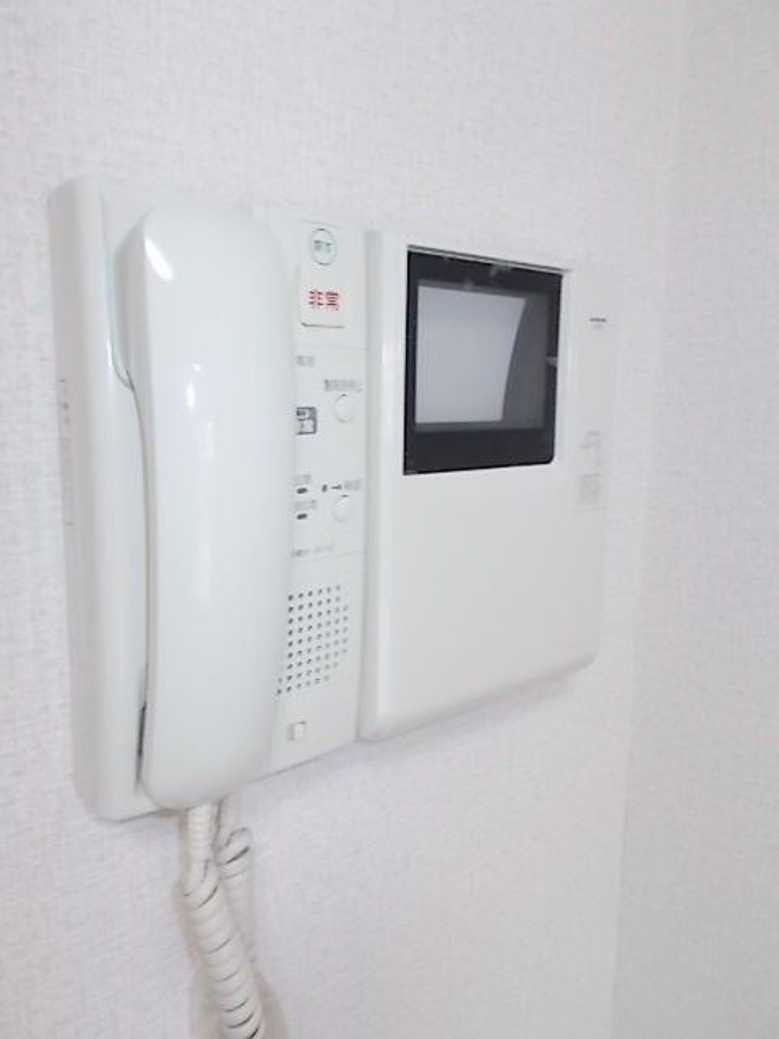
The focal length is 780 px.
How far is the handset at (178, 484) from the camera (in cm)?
30.5
